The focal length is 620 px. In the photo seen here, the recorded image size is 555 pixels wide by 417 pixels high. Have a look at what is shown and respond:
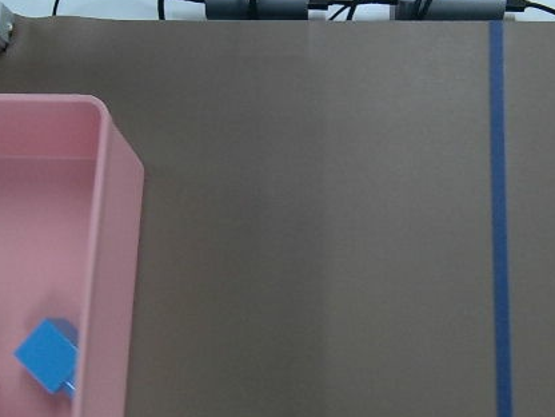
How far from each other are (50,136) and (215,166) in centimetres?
11.5

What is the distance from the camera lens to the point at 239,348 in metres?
0.42

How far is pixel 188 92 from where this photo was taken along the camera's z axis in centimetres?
46.5

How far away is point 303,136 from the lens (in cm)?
45.0

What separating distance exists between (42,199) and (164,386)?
163 mm

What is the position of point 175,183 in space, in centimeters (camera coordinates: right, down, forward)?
(-7.5, -1.8, 45.1)

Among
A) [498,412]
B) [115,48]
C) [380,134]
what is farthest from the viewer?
[115,48]

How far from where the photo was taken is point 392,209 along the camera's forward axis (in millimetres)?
434

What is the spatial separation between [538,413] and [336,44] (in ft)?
0.95

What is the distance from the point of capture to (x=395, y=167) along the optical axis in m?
0.44

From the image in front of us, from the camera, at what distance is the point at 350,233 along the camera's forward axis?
17.07 inches

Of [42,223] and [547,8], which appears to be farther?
[547,8]

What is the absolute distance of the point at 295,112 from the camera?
0.46 meters

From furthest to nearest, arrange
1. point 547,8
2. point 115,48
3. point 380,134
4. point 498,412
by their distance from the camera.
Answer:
point 547,8, point 115,48, point 380,134, point 498,412

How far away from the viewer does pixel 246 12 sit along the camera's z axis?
21.96 inches

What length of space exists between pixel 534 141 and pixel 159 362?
1.001ft

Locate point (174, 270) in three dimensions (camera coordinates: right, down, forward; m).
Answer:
(-0.073, 0.044, 0.439)

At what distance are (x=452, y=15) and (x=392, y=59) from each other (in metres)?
0.12

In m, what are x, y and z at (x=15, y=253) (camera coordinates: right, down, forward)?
(-0.190, 0.032, 0.450)

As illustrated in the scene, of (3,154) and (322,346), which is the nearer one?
(322,346)

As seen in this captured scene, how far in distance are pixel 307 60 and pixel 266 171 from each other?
0.09 meters

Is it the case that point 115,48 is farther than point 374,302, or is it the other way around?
point 115,48

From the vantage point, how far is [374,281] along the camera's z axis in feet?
1.40
